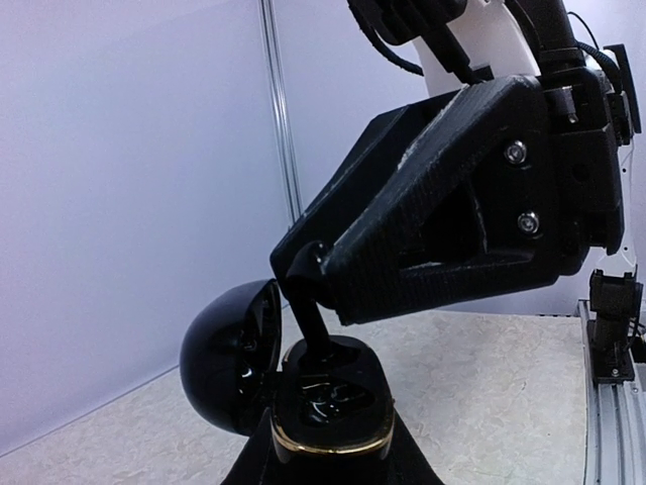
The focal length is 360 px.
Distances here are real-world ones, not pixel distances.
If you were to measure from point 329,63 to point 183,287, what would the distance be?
65.5cm

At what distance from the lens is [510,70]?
10.9 centimetres

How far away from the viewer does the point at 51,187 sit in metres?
0.489

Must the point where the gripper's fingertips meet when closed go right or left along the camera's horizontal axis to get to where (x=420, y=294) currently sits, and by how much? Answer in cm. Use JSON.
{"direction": "right", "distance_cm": 2.1}

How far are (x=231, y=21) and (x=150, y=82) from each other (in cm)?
32.3

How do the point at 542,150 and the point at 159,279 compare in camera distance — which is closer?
the point at 542,150

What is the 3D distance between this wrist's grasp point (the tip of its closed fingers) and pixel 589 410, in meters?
0.454

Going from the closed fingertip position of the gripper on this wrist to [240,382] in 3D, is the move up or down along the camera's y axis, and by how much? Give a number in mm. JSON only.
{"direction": "up", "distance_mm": 18}

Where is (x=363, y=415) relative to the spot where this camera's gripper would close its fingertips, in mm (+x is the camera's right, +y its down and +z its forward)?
(7, -16, -28)

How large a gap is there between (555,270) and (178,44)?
33.61 inches

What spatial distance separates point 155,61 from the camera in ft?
2.113

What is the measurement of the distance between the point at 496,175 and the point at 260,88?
93.9 cm

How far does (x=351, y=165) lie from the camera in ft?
0.355

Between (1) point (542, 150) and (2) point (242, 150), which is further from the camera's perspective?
(2) point (242, 150)

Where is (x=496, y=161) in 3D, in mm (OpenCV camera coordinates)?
(48, -23, 91)

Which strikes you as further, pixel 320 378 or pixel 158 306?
pixel 158 306

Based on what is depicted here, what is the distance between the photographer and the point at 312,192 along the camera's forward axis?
3.208 ft

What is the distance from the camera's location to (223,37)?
0.788 m

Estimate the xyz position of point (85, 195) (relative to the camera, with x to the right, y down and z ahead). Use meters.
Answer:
(-0.434, -0.087, 0.544)

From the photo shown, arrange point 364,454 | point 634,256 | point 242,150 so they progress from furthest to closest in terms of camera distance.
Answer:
point 242,150 > point 634,256 > point 364,454

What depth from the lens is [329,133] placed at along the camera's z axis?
900 mm

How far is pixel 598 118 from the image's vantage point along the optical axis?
0.083m

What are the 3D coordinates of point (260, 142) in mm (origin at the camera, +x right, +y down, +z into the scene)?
(-168, -265, 912)

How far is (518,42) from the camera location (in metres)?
0.103

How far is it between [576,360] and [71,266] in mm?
870

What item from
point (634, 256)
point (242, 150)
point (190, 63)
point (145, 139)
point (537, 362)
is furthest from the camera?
point (242, 150)

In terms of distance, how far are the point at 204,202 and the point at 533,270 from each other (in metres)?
0.759
